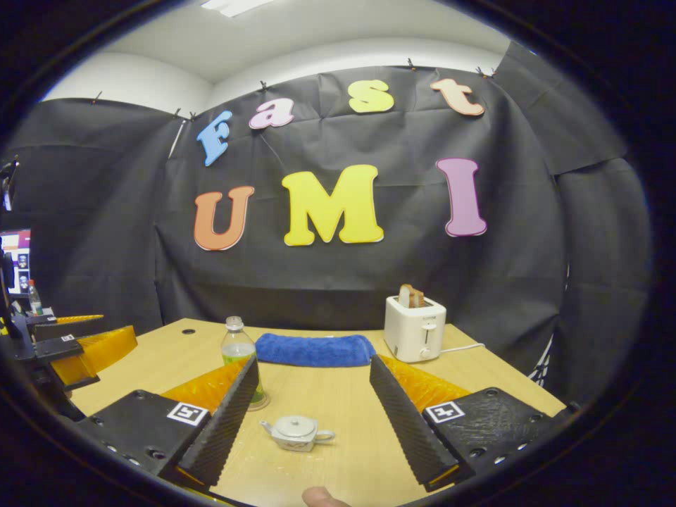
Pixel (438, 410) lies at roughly 62 mm from the camera.
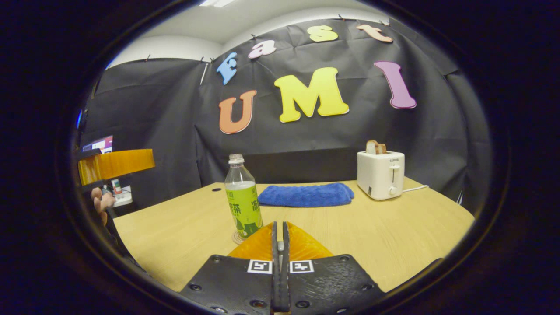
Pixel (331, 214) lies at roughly 389 mm from the camera.
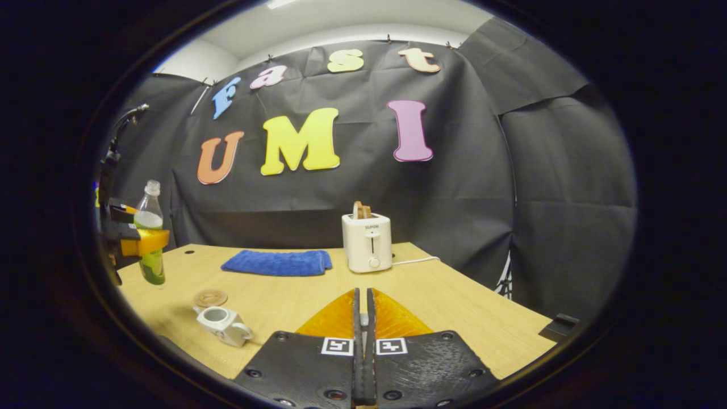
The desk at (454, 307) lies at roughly 300 mm from the camera.
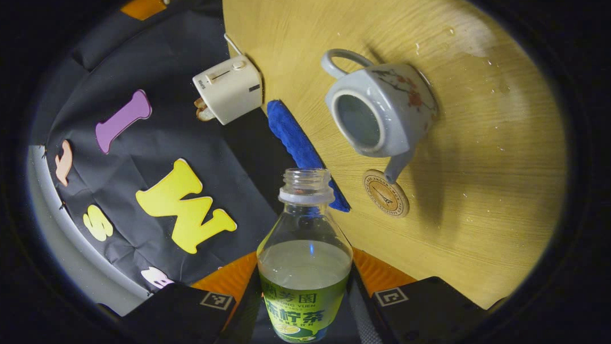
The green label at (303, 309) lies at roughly 79 mm from the camera.
